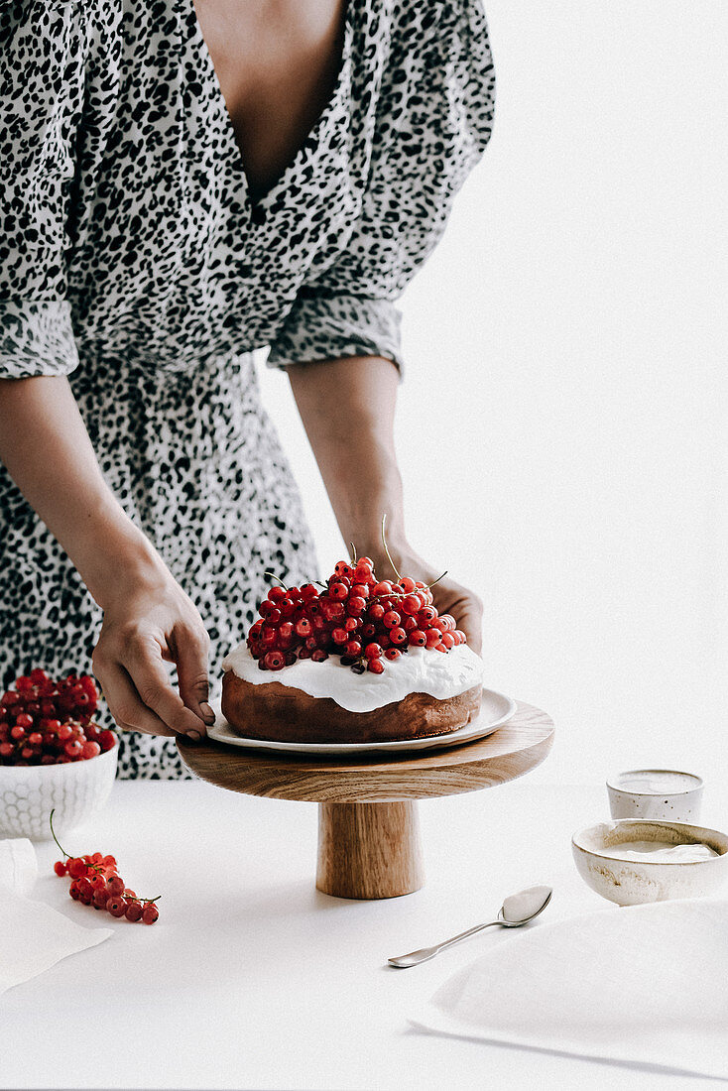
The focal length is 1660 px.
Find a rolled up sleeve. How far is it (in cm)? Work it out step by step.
Location: (337, 329)
Edge pixels: (279, 335), (400, 324)
Span in pixels = √((400 - 279)² + (335 - 324)²) = 121 px
Physical span ≈ 11.9 cm
Distance = focal length · physical span / span in pixels = 1660 · 11.9 / 121 = 163.3 cm
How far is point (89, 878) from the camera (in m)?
1.240
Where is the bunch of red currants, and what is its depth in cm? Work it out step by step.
Location: (350, 620)
Edge pixels: (250, 629), (451, 615)
Span in pixels = √((451 - 250)² + (629 - 615)²) = 201 px
Physical span ≈ 15.2 cm
Distance = focal length · physical span / span in pixels = 1660 · 15.2 / 201 = 125.5 cm
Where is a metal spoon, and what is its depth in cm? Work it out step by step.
Location: (506, 917)
Edge pixels: (390, 963), (551, 894)
Span in pixels = √((551 - 390)² + (963 - 894)²) = 175 px
Physical span ≈ 12.6 cm
Distance = focal length · physical span / span in pixels = 1660 · 12.6 / 175 = 119.5 cm
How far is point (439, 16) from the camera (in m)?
1.598
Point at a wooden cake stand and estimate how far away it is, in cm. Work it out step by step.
Location: (377, 797)
Edge pixels: (193, 772), (541, 762)
Span in pixels = √((541 - 193)² + (772 - 762)²) = 348 px
Physical span ≈ 25.0 cm
Distance = focal length · physical span / span in pixels = 1660 · 25.0 / 348 = 119.3 cm
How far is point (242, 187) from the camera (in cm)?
150.5
